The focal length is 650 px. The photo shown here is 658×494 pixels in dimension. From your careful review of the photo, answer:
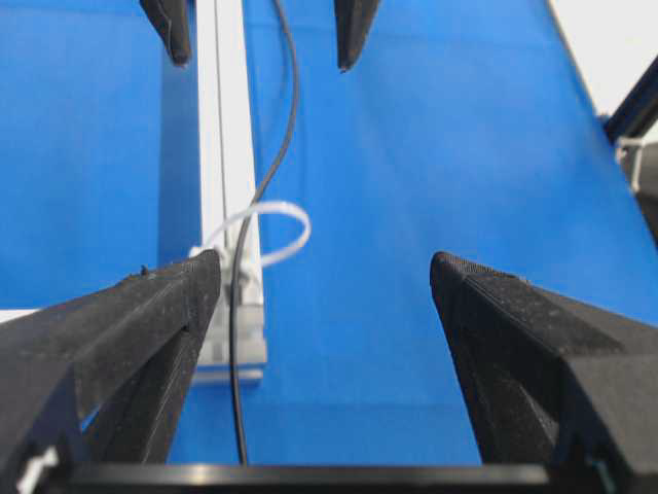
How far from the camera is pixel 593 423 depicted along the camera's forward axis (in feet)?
0.245

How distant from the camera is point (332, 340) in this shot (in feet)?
1.123

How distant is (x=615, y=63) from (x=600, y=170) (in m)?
0.128

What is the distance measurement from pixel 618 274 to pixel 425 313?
134mm

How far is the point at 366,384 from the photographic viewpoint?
0.332 m

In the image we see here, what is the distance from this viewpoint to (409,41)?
0.489m

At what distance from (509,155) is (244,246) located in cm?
21.3

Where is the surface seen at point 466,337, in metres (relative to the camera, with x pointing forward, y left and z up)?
(0.137, -0.031, -0.020)

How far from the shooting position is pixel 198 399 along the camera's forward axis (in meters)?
0.310

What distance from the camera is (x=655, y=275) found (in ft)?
1.337

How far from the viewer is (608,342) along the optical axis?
0.088m

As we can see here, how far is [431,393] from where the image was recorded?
0.336m

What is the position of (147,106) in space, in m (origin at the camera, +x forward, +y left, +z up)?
(0.406, 0.105, 0.084)

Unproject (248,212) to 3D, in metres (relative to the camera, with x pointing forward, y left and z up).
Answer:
(0.296, 0.031, 0.014)

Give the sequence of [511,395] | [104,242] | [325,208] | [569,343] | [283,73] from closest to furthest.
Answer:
[569,343] → [511,395] → [104,242] → [325,208] → [283,73]

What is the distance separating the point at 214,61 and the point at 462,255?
195 millimetres

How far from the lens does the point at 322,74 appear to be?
0.452 m

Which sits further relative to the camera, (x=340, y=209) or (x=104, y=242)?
(x=340, y=209)

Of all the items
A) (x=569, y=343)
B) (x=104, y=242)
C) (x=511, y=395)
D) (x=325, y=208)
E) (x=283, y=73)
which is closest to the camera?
(x=569, y=343)

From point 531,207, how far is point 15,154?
0.313 meters

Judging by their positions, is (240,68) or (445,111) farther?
(445,111)

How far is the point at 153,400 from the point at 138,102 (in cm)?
31.6

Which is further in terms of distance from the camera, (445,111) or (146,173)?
(445,111)
